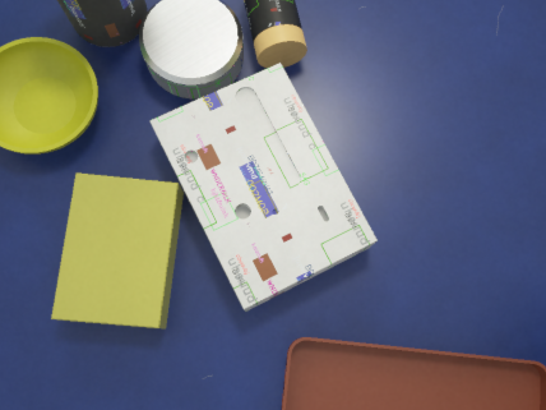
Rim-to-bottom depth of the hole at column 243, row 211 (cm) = 0.9
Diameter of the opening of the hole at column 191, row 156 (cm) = 1.1
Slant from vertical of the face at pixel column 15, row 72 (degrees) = 55
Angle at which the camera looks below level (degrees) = 76
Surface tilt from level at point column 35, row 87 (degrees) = 1
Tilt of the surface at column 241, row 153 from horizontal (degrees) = 0
